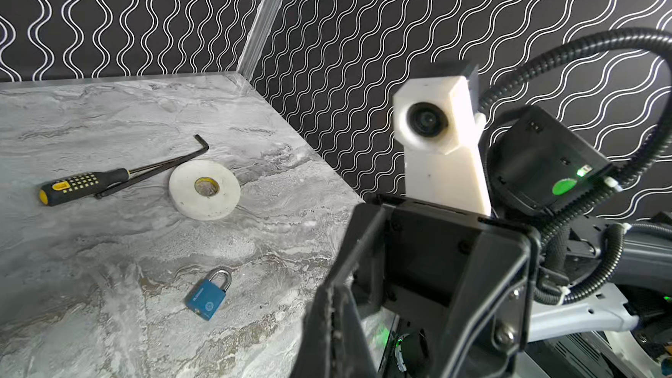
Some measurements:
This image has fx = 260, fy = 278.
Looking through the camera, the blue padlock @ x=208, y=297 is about 35 centimeters away.
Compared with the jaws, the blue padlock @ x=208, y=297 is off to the left.
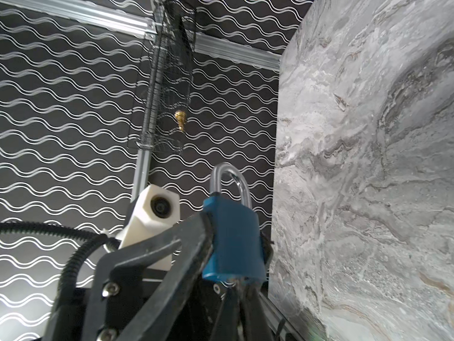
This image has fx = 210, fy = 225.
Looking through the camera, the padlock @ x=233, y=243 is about 10 centimeters away.
